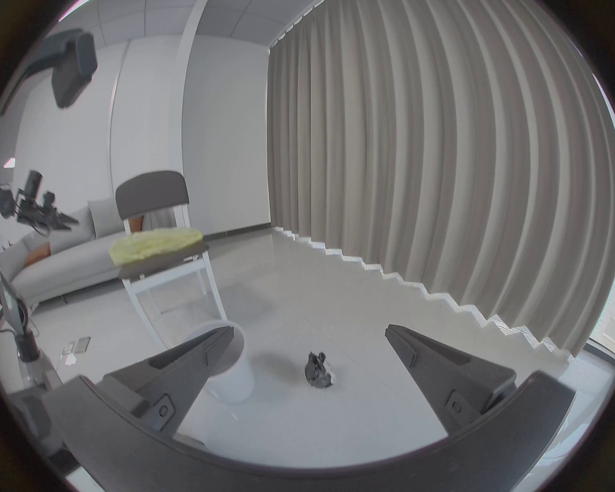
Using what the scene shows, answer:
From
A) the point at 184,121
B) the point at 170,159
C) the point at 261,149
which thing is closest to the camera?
the point at 170,159

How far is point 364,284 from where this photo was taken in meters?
1.102

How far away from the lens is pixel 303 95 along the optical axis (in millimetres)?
1393

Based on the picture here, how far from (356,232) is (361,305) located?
0.683 meters

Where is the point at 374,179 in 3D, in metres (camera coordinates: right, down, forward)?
(0.481, -0.479, 1.097)

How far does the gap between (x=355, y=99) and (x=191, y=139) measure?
6.226 feet

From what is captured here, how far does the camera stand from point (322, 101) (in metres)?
1.282

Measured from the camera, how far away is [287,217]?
218.4 cm

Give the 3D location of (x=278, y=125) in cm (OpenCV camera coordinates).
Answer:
(-38.4, -159.3, 189.1)

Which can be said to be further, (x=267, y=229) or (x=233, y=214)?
(x=267, y=229)

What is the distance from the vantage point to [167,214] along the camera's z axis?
1113mm

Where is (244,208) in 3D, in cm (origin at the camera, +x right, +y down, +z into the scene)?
(-89.3, -54.1, 225.7)

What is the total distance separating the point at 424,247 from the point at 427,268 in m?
0.151

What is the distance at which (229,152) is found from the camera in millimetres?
1912

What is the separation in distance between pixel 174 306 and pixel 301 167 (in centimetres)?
168.9

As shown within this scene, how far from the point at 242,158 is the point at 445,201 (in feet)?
7.617

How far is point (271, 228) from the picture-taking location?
101.90 inches

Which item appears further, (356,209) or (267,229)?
(267,229)

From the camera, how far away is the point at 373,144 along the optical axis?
1.013 meters

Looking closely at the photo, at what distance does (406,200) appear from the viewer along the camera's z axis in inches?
38.71

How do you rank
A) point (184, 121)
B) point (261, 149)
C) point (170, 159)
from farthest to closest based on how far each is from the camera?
1. point (261, 149)
2. point (184, 121)
3. point (170, 159)

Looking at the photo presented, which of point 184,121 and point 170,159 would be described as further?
point 184,121

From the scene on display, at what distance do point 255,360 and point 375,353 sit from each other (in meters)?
0.504
